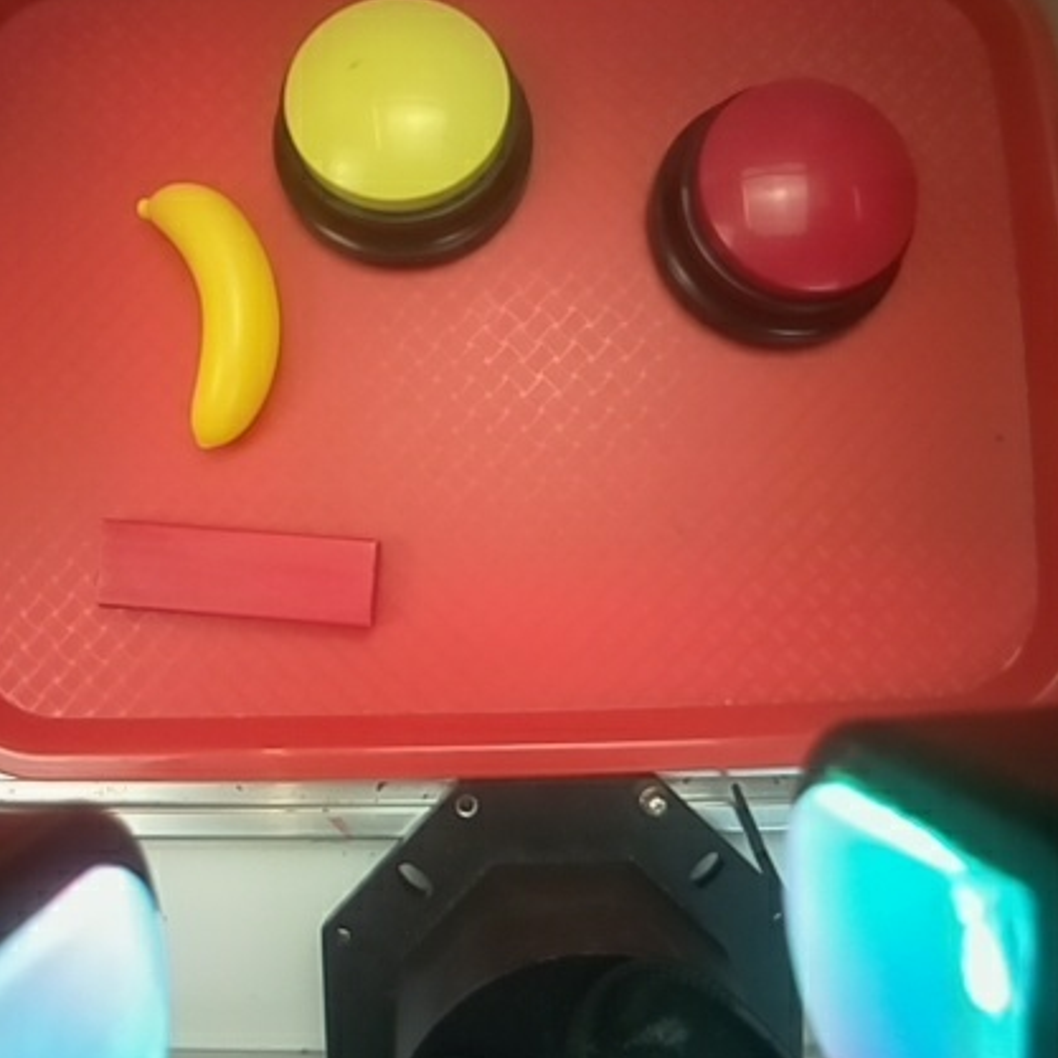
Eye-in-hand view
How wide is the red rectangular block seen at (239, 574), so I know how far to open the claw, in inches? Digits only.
1.1
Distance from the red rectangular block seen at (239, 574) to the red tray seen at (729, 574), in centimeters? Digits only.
16.5
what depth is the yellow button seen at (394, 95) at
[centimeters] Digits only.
25.1
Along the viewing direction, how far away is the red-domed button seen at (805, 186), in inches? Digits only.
10.1
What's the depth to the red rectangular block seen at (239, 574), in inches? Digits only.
10.8
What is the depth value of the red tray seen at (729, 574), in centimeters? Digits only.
28.7
